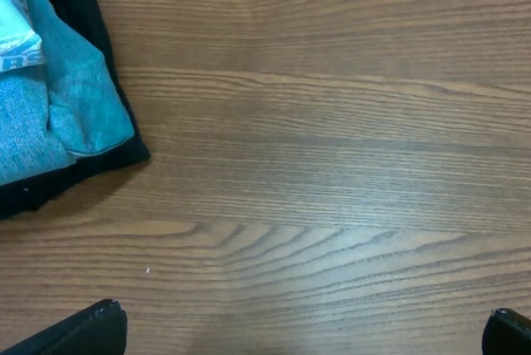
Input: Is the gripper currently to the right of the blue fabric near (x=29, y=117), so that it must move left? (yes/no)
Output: Yes
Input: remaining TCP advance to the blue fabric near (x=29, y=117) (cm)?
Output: About 16.6 cm
